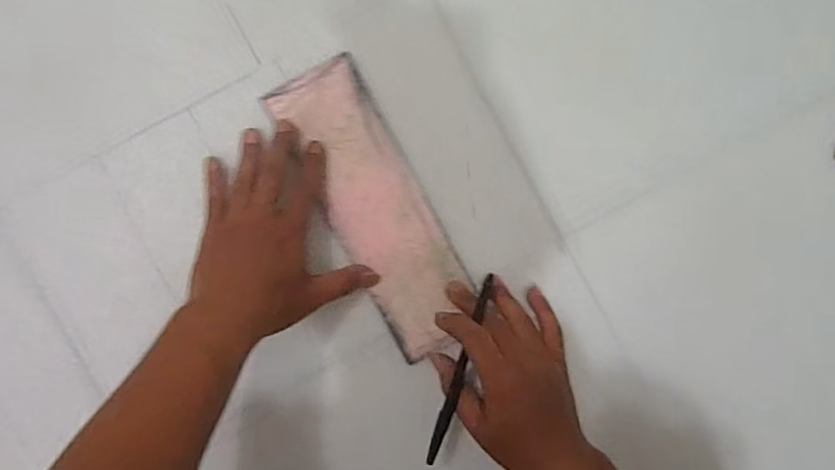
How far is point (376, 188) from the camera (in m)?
0.46
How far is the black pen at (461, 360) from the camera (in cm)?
43.4
